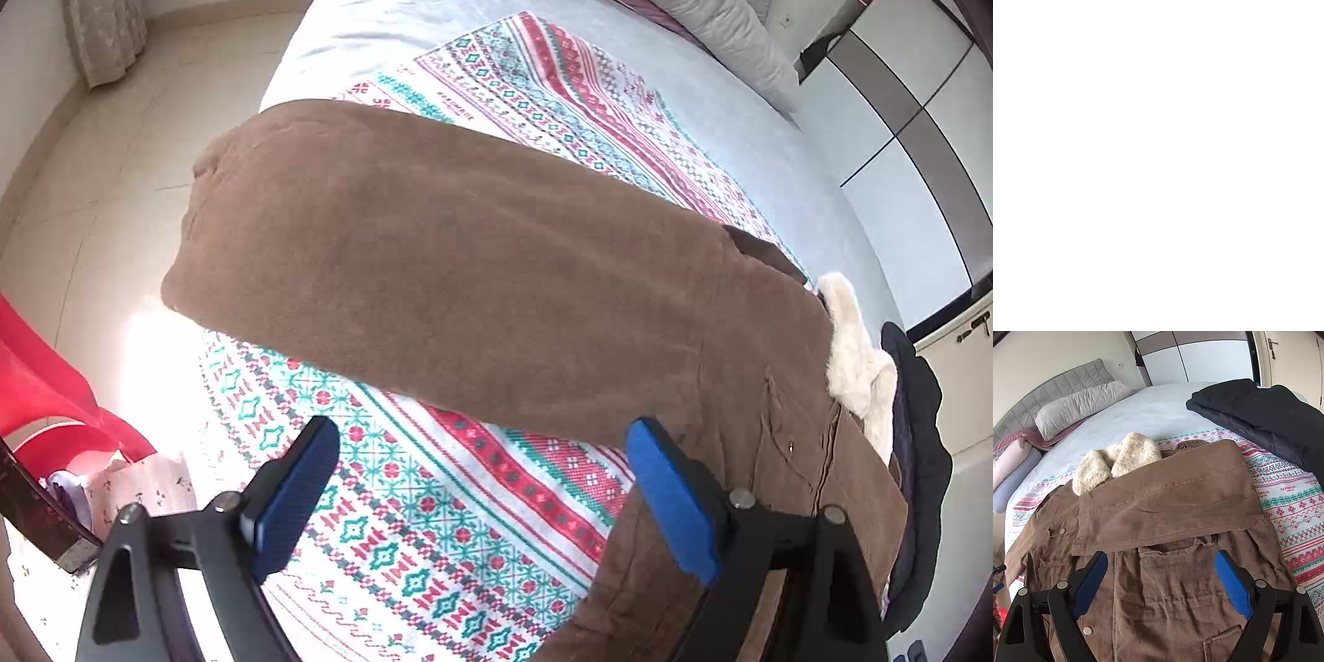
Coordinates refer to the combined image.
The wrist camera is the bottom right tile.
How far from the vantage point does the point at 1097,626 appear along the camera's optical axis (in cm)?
16.9

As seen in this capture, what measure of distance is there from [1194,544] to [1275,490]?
0.673ft

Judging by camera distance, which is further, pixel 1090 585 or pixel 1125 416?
pixel 1125 416

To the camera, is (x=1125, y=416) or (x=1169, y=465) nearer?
(x=1169, y=465)

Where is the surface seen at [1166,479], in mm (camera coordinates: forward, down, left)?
(310, -33, -16)

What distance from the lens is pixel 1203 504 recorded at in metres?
0.257

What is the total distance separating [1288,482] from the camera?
252 mm

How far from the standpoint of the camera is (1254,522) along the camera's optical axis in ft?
0.638

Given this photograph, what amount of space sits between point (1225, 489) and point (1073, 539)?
0.328 m

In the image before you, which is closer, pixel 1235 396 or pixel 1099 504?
pixel 1099 504

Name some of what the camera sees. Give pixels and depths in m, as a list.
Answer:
- brown coat [1161, 585]: 0.192 m

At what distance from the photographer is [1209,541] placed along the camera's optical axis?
214 millimetres

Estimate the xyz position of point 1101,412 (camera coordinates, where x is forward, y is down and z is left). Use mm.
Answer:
(1177, -750, 503)

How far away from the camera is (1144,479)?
0.329m

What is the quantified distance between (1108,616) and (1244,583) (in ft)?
0.712

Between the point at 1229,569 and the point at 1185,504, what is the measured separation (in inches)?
7.56

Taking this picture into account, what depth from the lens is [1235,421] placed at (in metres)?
0.384

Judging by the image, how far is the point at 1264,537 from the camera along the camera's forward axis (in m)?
0.176
